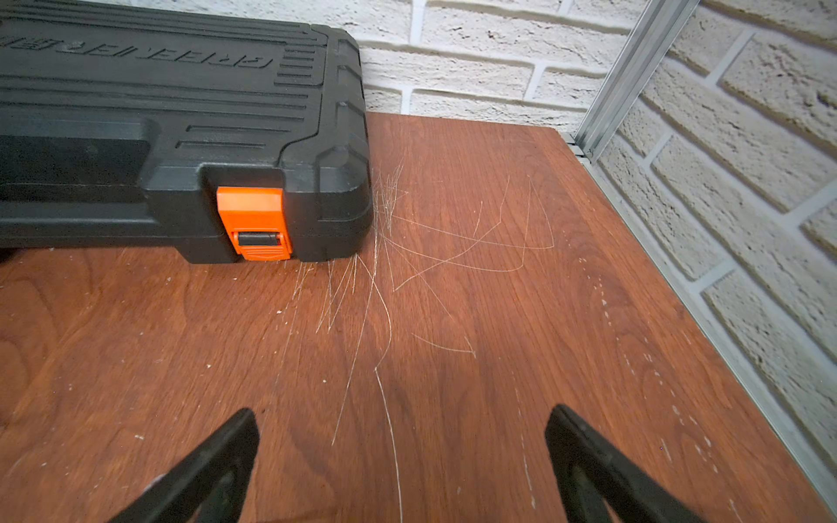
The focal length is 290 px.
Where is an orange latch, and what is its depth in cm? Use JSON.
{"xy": [251, 211], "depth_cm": 16.6}
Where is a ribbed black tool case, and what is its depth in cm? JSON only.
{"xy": [184, 127], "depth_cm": 16.8}
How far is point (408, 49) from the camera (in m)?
0.342
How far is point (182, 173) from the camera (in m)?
0.151
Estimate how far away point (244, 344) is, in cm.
17.5
